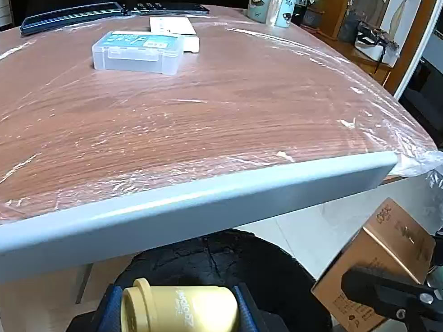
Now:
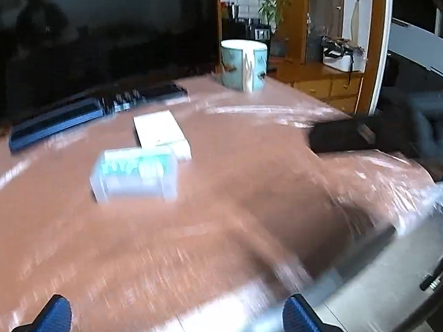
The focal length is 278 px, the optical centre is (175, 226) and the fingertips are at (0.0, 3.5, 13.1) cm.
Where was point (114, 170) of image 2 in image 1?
[118, 39]
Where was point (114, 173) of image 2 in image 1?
[117, 41]
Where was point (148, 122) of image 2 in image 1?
[163, 19]
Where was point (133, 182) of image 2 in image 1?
[134, 49]
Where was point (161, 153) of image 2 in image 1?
[169, 35]
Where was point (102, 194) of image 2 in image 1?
[101, 60]
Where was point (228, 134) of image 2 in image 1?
[240, 47]
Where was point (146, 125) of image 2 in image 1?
[161, 21]
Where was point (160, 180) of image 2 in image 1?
[162, 52]
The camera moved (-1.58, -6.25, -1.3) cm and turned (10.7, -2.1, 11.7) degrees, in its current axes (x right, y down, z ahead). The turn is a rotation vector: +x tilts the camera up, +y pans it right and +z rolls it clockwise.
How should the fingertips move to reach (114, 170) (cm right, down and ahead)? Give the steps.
Same point in image 1: (118, 39)
Lens distortion: too large to triangulate
Depth ≈ 25.2 cm
Right of the camera ≈ -5.8 cm
Down from the camera ≈ -5.2 cm
From the fingertips = (right, down, depth) - fingertips = (-5.8, -5.2, 25.2) - (0.0, 3.5, 13.1) = (-5.8, -8.7, 12.1) cm
If I closed now, would that point be between the fingertips? no
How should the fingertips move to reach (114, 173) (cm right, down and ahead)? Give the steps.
Same point in image 1: (117, 41)
Lens distortion: too large to triangulate
Depth ≈ 24.9 cm
Right of the camera ≈ -5.7 cm
Down from the camera ≈ -4.9 cm
From the fingertips = (right, down, depth) - fingertips = (-5.7, -4.9, 24.9) - (0.0, 3.5, 13.1) = (-5.7, -8.4, 11.8) cm
If I closed now, would that point be between the fingertips? no
